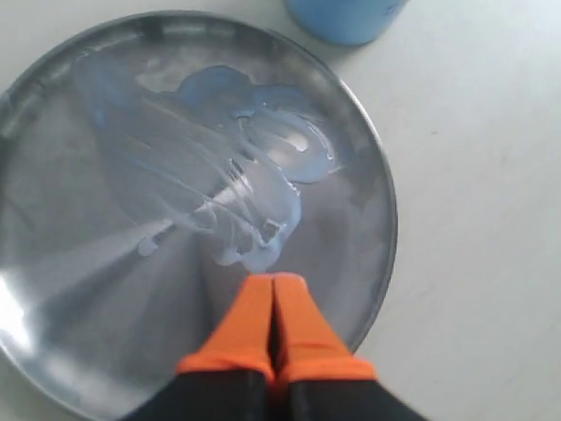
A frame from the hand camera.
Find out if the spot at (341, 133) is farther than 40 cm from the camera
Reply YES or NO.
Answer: NO
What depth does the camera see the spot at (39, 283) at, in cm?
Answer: 28.2 cm or so.
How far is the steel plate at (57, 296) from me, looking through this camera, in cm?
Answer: The depth is 28.3 cm.
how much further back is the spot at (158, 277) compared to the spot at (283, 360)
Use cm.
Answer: The spot at (158, 277) is 19.8 cm farther back.
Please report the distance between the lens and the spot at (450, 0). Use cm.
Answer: I'd say 33.0 cm.
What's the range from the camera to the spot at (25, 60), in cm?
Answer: 29.4 cm.
